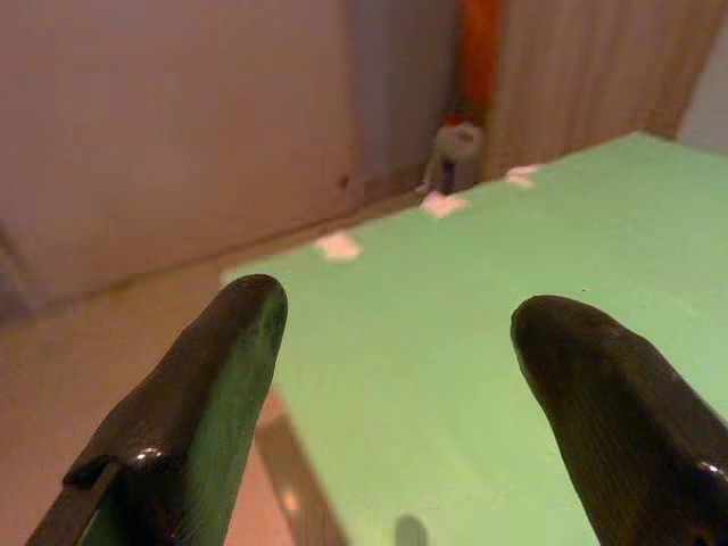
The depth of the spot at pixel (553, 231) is 45.6 centimeters.
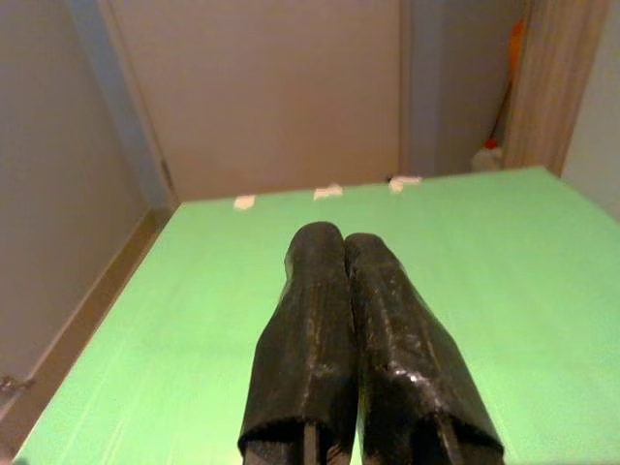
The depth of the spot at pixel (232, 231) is 56.2 centimeters.
